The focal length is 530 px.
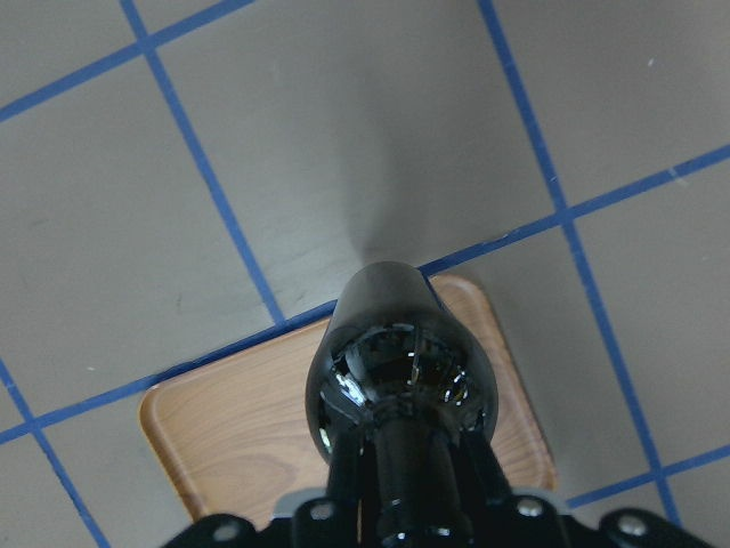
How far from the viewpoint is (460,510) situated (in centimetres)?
11.9

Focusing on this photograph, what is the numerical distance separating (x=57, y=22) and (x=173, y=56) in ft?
0.298

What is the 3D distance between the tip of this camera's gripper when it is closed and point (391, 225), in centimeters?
27.2

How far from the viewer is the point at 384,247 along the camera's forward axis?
417mm

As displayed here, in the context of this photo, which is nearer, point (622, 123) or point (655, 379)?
point (622, 123)

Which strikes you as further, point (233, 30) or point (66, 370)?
point (66, 370)

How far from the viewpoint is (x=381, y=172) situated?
1.333 feet

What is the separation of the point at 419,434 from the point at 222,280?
315 mm

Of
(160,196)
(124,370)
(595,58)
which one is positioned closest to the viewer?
(595,58)

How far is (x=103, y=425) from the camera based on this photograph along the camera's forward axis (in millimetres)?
456

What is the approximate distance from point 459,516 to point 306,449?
1.172ft

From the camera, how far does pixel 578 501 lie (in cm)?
45.6

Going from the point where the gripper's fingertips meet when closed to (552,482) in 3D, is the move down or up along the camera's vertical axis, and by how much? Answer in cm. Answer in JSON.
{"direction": "down", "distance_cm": 11.7}

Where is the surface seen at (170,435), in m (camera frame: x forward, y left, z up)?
(0.453, 0.169, -0.137)

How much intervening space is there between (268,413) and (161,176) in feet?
0.694

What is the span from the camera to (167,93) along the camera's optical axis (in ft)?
1.313

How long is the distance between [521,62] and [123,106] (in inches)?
11.83

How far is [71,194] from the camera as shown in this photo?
1.371ft

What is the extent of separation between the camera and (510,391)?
0.434 metres

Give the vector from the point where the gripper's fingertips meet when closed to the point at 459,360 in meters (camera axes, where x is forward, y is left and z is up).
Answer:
(0.025, -0.019, 0.028)

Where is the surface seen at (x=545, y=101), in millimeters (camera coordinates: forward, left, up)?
(392, -132, 130)

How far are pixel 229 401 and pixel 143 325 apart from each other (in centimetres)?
9.5

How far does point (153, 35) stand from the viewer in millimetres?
393

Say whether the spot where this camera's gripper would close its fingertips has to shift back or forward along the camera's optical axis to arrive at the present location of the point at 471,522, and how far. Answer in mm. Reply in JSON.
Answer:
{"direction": "back", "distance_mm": 36}

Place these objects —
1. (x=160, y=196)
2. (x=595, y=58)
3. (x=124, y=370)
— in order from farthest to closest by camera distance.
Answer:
(x=124, y=370) > (x=160, y=196) > (x=595, y=58)

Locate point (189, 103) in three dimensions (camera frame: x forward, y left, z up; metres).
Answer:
(0.401, 0.135, 0.131)

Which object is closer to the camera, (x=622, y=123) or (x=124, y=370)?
(x=622, y=123)
